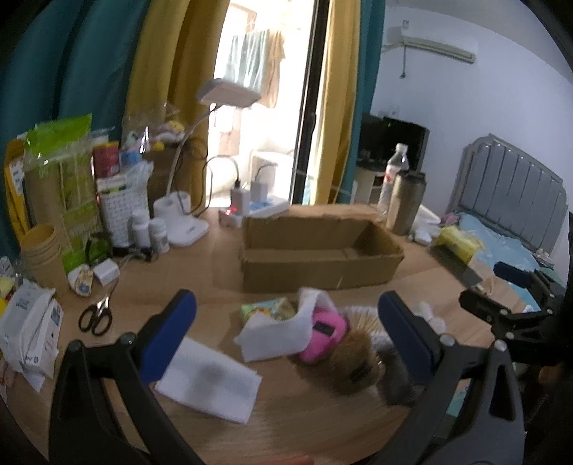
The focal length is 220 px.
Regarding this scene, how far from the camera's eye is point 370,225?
0.428 metres

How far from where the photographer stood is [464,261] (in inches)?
16.40

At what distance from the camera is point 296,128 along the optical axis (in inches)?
52.18

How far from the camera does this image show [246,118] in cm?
173.8

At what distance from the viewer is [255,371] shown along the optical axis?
20.6cm

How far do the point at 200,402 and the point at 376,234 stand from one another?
0.404m

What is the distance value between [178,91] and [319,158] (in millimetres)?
804

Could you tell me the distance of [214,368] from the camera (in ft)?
0.619

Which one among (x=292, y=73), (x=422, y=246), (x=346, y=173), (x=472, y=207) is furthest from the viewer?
(x=472, y=207)

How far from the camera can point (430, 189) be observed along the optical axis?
6.084 ft

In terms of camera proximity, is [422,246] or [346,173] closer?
[422,246]

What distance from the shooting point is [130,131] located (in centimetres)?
39.2

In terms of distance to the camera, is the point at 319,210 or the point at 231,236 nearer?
the point at 231,236

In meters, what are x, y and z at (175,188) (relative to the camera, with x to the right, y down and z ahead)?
(-0.255, -0.099, 0.459)

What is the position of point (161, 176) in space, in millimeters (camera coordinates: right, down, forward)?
(-280, -123, 431)

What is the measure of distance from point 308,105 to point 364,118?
628mm

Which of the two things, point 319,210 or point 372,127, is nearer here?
point 319,210

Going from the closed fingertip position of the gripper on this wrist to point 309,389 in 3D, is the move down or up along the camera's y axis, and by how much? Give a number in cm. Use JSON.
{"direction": "down", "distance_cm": 13.6}

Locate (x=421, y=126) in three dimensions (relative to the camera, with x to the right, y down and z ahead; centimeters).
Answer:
(119.6, -91.6, 149.1)

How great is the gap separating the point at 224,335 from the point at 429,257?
1.565 feet

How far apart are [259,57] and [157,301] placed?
69.90 inches

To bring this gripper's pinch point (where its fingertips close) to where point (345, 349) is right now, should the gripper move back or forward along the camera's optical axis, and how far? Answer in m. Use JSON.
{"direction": "forward", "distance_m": 0.063}

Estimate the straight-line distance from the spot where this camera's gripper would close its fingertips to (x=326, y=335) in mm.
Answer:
137

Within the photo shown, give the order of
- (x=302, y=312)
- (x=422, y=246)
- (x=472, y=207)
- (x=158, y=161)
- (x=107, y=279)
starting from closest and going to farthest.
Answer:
(x=302, y=312), (x=107, y=279), (x=158, y=161), (x=422, y=246), (x=472, y=207)

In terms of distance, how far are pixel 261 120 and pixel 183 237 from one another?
1628 millimetres

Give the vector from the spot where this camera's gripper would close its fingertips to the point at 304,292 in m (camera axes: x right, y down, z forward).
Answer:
(0.024, 0.038, 0.122)

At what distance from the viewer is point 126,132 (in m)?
0.391
